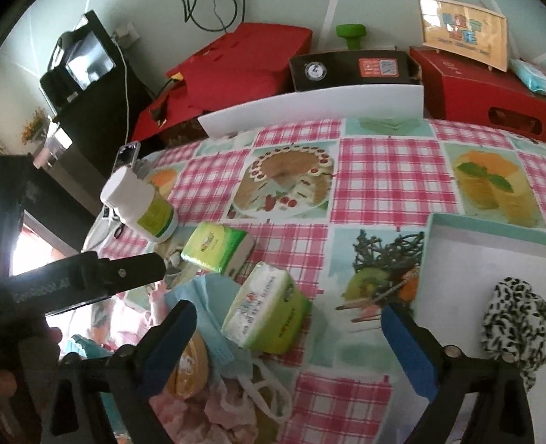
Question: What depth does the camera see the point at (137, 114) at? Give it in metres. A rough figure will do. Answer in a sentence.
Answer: The z-distance from the camera to the point at (137, 114) is 0.57 metres.

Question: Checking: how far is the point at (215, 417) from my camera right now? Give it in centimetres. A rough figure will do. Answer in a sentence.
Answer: The point at (215, 417) lies at roughly 10 centimetres from the camera.

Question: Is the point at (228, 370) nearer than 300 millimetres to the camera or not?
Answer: Yes.

